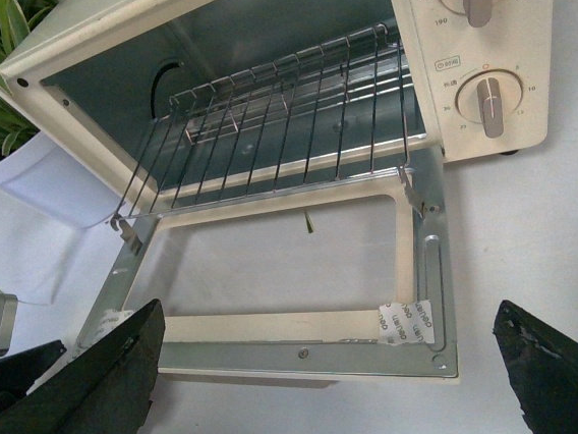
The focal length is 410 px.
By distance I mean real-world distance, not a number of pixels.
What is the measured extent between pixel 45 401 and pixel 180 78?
41.8 centimetres

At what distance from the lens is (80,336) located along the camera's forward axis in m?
0.316

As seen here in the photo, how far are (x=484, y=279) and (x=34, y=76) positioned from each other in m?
0.333

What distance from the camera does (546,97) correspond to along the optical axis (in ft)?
0.765

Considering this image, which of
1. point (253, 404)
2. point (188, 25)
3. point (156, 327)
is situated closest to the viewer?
point (156, 327)

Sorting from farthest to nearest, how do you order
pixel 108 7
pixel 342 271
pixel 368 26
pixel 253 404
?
pixel 368 26
pixel 342 271
pixel 253 404
pixel 108 7

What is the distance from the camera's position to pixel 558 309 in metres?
0.228

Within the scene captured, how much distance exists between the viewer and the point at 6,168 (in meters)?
0.386

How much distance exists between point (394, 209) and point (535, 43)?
14.3 cm

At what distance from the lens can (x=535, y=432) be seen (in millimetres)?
86

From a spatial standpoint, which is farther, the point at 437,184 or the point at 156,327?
the point at 437,184

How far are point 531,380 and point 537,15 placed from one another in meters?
0.186

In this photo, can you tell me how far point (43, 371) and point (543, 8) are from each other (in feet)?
1.309

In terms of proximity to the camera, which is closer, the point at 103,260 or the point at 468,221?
the point at 468,221

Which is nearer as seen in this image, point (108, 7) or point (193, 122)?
point (108, 7)

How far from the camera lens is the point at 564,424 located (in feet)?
0.256

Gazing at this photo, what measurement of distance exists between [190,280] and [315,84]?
0.218 meters

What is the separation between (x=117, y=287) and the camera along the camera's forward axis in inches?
13.06

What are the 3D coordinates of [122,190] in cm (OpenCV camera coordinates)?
(-15.4, -2.5, 37.3)

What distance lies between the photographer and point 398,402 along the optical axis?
0.232 m

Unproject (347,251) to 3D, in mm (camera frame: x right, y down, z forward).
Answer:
(45, 26, 309)

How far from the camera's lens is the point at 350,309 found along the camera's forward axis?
27.9cm

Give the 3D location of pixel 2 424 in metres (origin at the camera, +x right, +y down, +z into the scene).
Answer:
(-0.043, 0.031, 0.060)
